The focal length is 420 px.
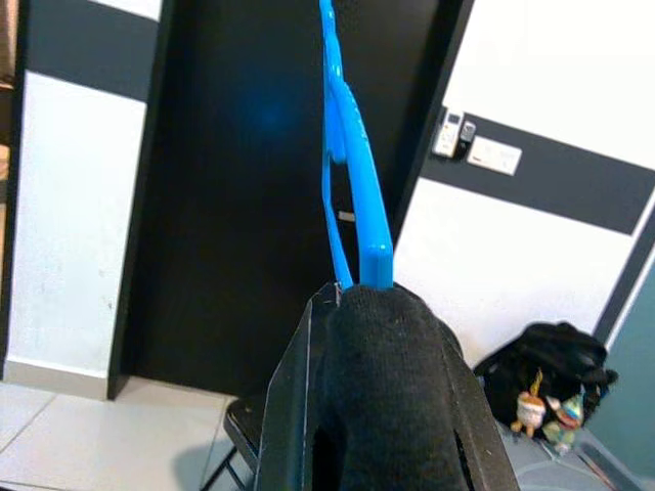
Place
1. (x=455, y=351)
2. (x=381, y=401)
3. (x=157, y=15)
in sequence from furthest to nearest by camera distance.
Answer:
1. (x=157, y=15)
2. (x=455, y=351)
3. (x=381, y=401)

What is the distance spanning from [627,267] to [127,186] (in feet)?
5.198

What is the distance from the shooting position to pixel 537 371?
3.842 feet

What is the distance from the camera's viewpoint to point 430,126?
3.963 feet

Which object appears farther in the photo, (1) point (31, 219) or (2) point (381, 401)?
(1) point (31, 219)

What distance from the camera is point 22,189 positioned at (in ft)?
3.929

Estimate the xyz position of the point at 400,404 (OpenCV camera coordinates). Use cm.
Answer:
(1.1, 2.4, 6.1)

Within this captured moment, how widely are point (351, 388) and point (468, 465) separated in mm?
23

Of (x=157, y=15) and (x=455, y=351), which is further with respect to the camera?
(x=157, y=15)

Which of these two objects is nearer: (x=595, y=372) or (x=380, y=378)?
(x=380, y=378)

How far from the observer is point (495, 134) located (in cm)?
122.1

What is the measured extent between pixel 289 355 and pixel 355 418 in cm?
2.4

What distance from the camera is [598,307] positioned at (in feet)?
4.489

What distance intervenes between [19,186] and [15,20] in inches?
17.17

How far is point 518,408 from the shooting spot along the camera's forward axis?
3.812 feet

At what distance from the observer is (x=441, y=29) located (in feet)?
3.871

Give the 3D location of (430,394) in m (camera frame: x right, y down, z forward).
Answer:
(0.016, 0.024, 0.063)

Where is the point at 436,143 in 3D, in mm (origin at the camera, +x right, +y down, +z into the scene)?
(322, -281, 1224)

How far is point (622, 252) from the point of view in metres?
1.322

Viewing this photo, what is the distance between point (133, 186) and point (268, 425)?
127.8 cm

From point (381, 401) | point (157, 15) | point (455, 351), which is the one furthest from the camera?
point (157, 15)

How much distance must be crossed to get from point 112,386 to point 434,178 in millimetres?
1240

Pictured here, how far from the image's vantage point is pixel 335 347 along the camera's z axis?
7.2 cm
